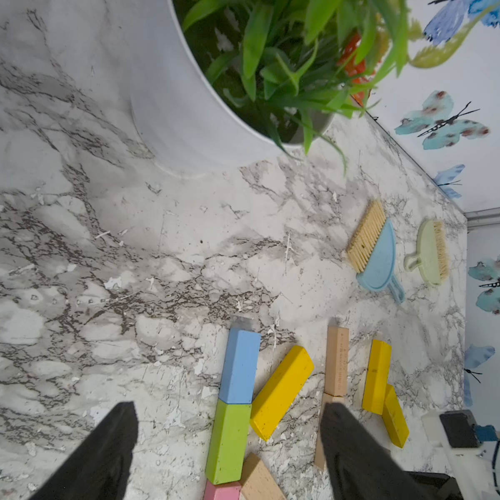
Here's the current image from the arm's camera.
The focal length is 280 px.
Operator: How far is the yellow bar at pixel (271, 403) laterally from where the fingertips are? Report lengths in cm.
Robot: right 4.4
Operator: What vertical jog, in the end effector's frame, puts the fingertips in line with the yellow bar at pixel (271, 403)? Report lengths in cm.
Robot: down 16.0
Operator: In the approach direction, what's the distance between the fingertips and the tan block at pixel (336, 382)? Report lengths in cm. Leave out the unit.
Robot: 17.6
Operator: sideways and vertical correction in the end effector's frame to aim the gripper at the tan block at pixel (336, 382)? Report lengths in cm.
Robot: right 13.2 / down 19.5
